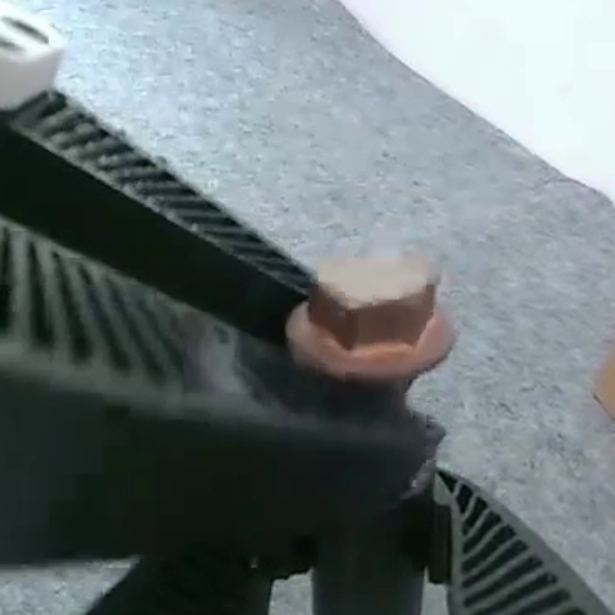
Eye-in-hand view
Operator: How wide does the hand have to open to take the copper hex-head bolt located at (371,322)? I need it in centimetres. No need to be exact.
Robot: 2 centimetres
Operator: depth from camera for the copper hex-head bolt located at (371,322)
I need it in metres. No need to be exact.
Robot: 0.09 metres
